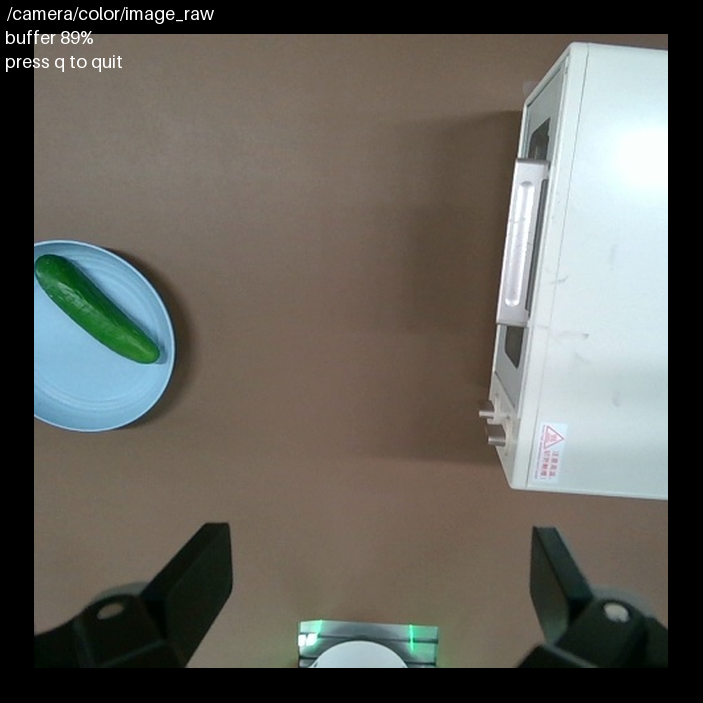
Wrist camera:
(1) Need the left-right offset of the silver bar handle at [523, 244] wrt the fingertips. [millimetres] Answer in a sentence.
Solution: The left/right gap between the gripper fingers and the silver bar handle at [523, 244] measures 89 millimetres to the right.
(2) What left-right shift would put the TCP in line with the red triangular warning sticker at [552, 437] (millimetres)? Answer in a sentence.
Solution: The side-to-side move that centers the gripper on the red triangular warning sticker at [552, 437] is 118 millimetres to the right.
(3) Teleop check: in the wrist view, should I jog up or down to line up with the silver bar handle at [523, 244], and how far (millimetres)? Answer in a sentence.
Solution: In the wrist camera image, the vertical offset of the silver bar handle at [523, 244] from the gripper's pointing line is 106 millimetres up.
